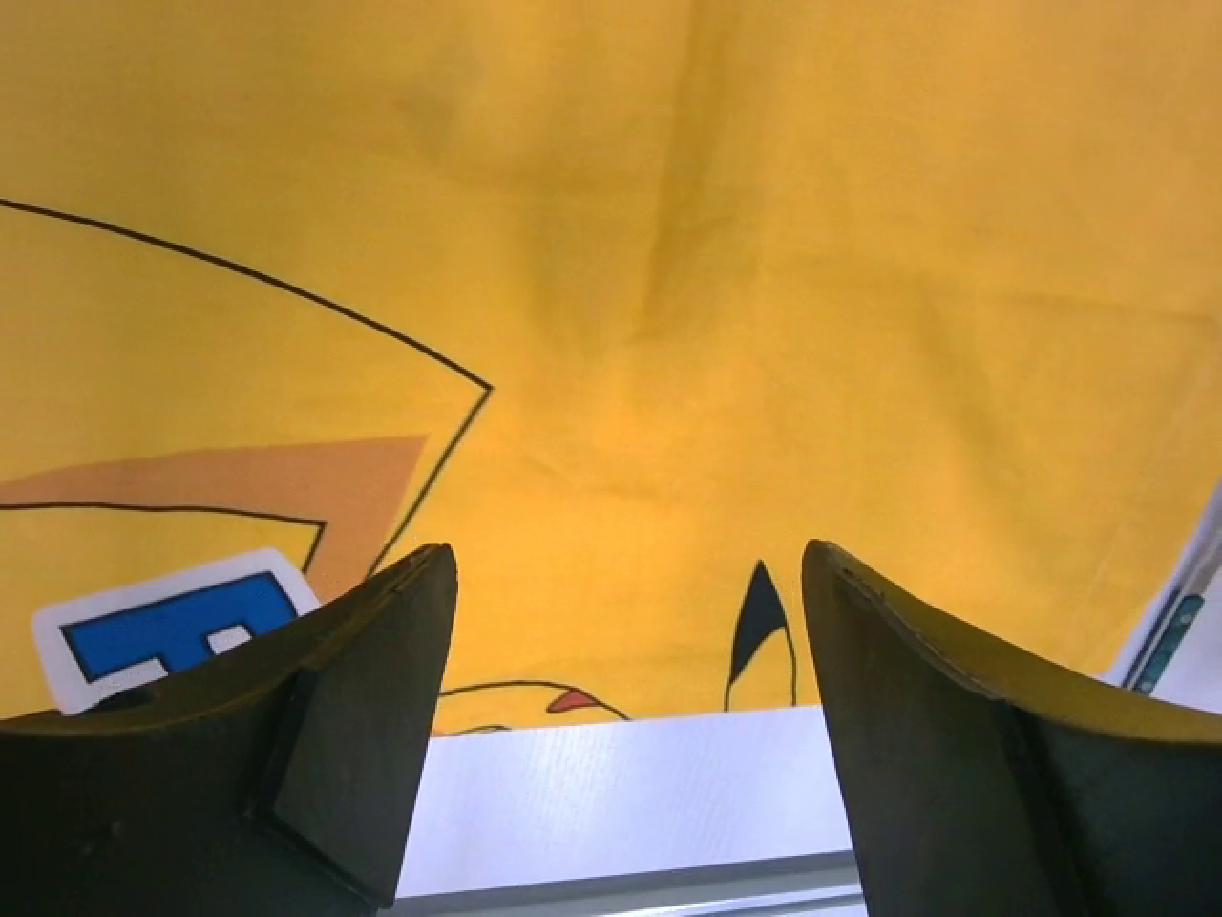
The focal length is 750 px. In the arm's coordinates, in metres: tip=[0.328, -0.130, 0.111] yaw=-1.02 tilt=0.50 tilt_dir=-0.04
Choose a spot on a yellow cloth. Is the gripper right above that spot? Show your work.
Yellow cloth: pixel (860, 276)
Where the gripper would land: (543, 395)
Offset right in the picture ≈ 0.103 m
Offset up in the picture ≈ 0.030 m
Picture right, in the arm's axes = (cos(yaw), sin(yaw)) = (cos(-1.02), sin(-1.02)) = (0.523, -0.852)
Picture up, in the arm's axes = (-sin(yaw), cos(yaw)) = (0.852, 0.523)
Move = offset right × picture right + offset up × picture up = 0.103 × (0.523, -0.852) + 0.030 × (0.852, 0.523) = (0.079, -0.072) m
Goal = tip + move = (0.328, -0.130) + (0.079, -0.072) = (0.407, -0.202) m
Distance to move = √(0.079² + (-0.072)²) = 0.107 m
Lined up (within 0.02 m)? 0.107 ≥ 0.02, so no
